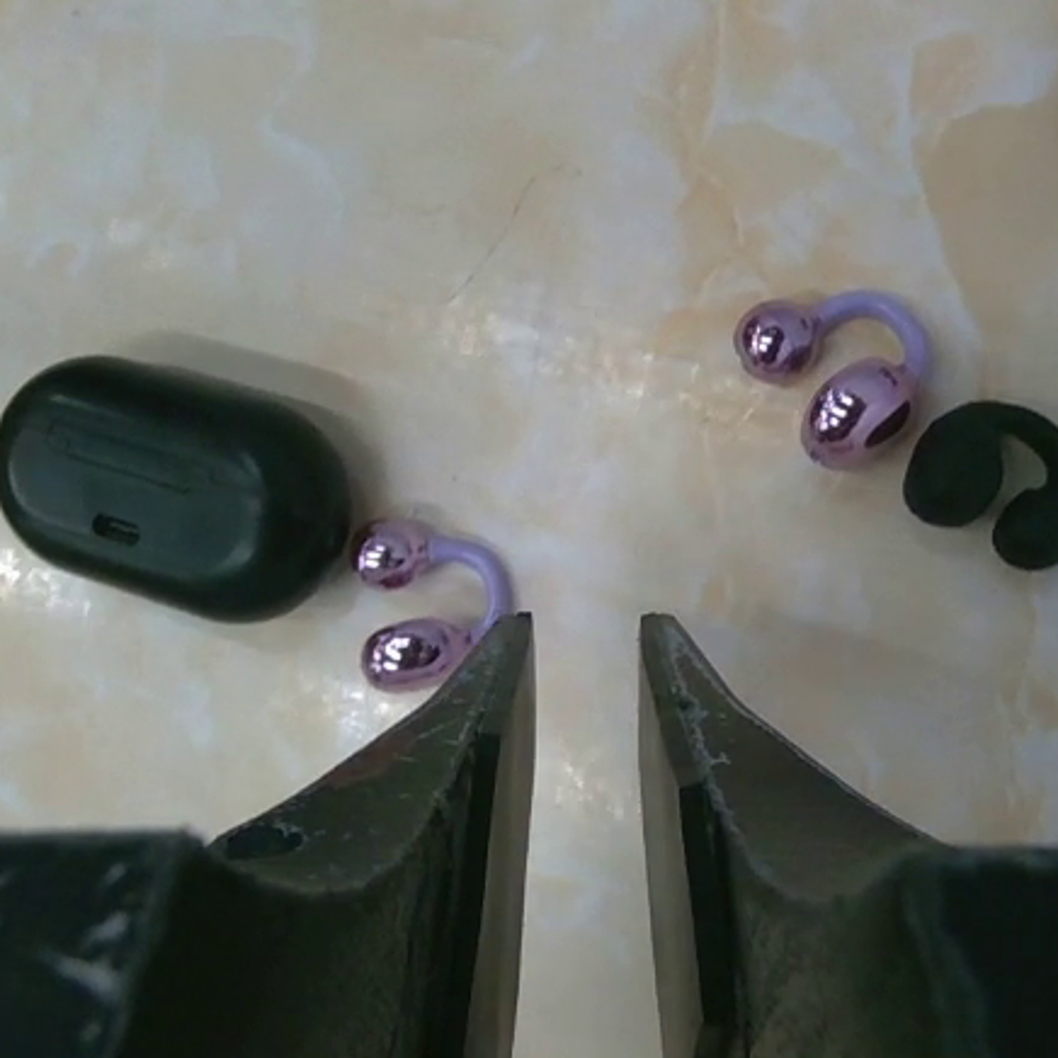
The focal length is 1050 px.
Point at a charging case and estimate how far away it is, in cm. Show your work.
Pixel: (166, 476)
Edge pixels: (137, 591), (209, 376)
Span in the image = √((209 - 137)² + (591 - 376)²) = 227 px
Actual span ≈ 3.8 cm
Distance from the camera = focal length × actual span / span in the image = 1050 × 3.8 / 227 = 17.6 cm
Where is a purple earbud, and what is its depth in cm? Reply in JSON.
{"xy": [860, 406], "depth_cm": 15.3}
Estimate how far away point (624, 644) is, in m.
0.178
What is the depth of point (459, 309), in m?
0.183
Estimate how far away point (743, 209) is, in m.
0.170
